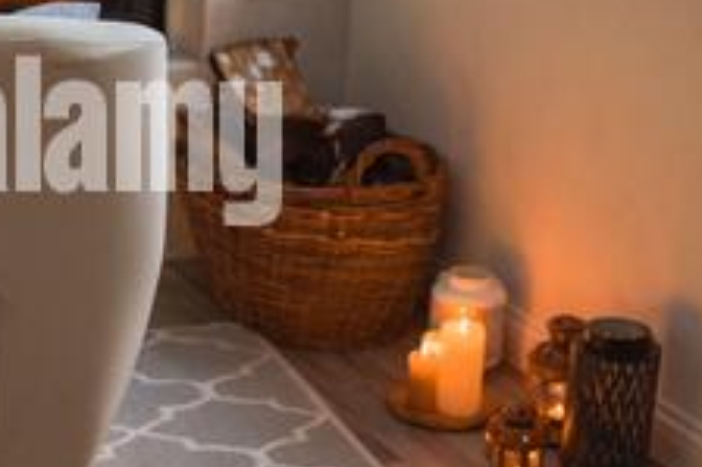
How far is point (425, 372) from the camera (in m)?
3.639
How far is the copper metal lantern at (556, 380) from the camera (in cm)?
357.6
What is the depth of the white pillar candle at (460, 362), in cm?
361.3
